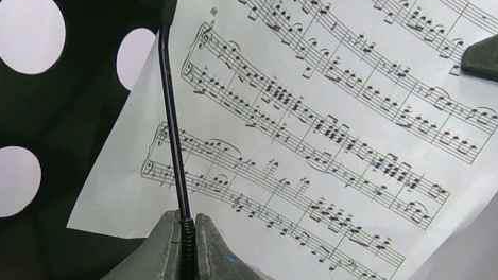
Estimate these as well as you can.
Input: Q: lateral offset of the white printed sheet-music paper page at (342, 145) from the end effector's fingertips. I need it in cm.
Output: 7.7 centimeters right.
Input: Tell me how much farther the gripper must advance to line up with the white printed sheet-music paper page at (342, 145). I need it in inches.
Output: 2.5 inches.
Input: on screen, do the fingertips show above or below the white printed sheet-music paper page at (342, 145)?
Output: Below.
